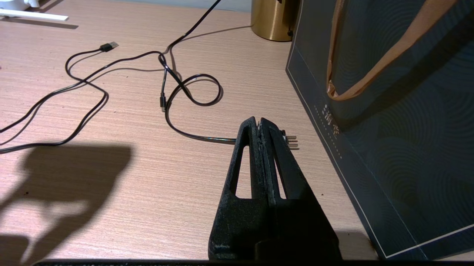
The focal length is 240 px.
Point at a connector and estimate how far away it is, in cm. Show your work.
Pixel: (111, 45)
Edge pixels: (100, 49), (117, 44)
Size in pixels = sqrt((117 - 100)^2 + (49 - 44)^2) = 18 px
Real size ≈ 3.4 cm
Distance from the camera = focal length * real size / size in pixels = 240 * 3.4 / 18 = 45.3 cm
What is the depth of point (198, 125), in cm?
36.4
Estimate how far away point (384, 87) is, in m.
0.217
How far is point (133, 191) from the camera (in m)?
0.295
